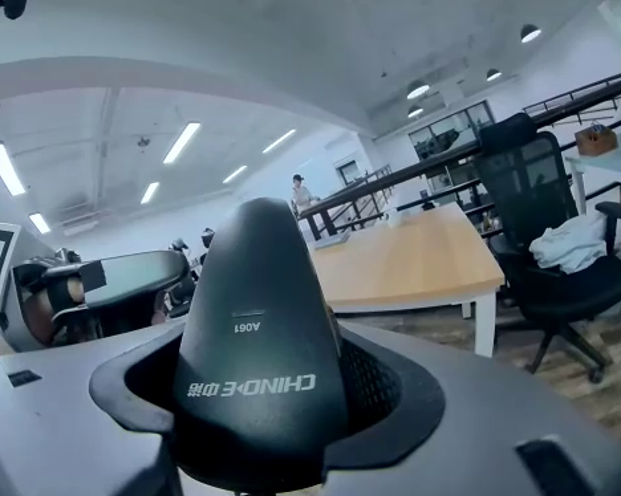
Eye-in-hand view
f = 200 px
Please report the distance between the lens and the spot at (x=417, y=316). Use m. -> 0.55 metres.
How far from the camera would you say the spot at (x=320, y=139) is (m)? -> 5.27 metres.
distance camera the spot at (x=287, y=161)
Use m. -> 5.42 metres.
